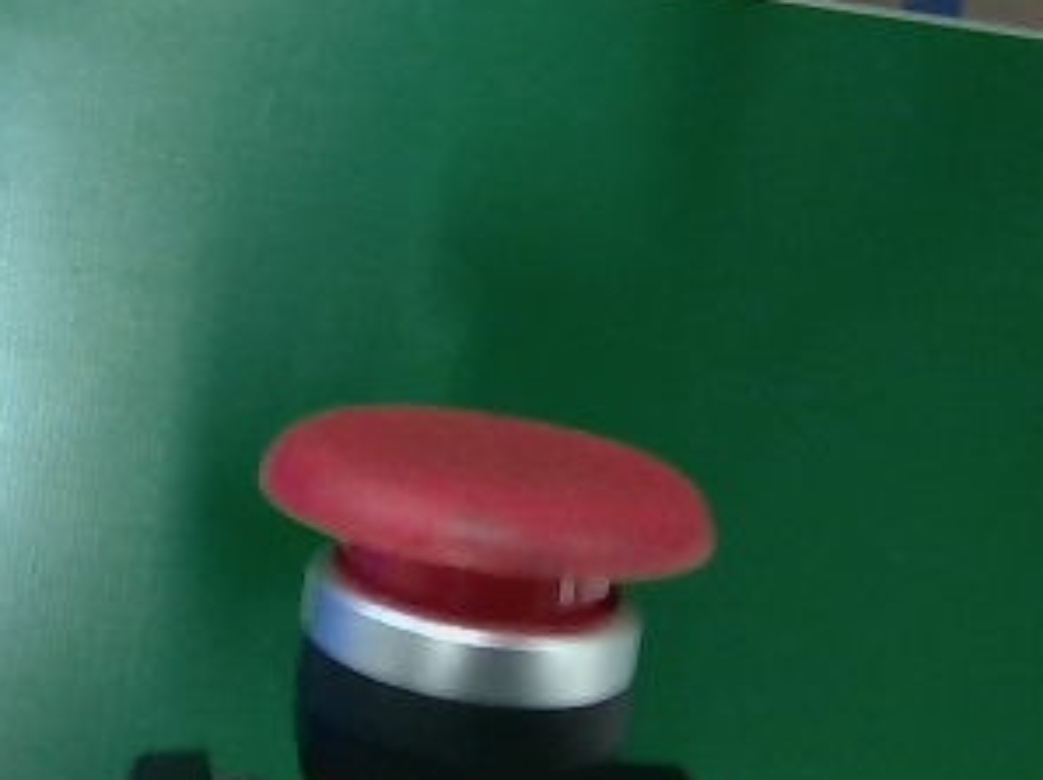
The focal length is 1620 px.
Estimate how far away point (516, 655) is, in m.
0.139
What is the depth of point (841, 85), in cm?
20.2
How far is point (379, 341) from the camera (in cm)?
20.5
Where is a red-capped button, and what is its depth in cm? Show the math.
Position in the image: (488, 519)
Edge pixels: (264, 487), (707, 550)
Size in pixels = √((707 - 264)² + (550 - 487)²) = 447 px
Physical size ≈ 4.1 cm
Depth = focal length × physical size / size in pixels = 1620 × 4.1 / 447 = 14.9 cm
